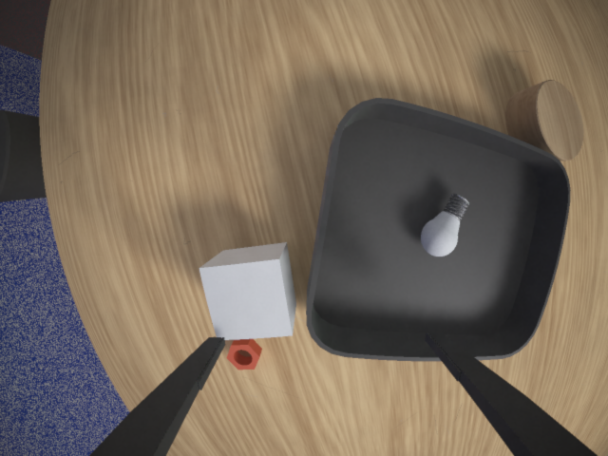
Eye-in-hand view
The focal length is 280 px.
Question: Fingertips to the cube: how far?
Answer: 4.3 cm

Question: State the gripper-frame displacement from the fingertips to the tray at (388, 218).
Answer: right 3.6 cm, then up 5.6 cm, then forward 3.5 cm

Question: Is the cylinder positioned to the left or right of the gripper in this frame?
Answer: right

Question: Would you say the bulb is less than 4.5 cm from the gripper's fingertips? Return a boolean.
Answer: false

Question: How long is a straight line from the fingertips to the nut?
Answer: 7.4 cm

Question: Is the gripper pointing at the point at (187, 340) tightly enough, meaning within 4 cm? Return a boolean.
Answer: false

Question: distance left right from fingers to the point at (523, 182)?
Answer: right 13.6 cm

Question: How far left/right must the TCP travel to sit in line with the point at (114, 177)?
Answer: left 13.8 cm

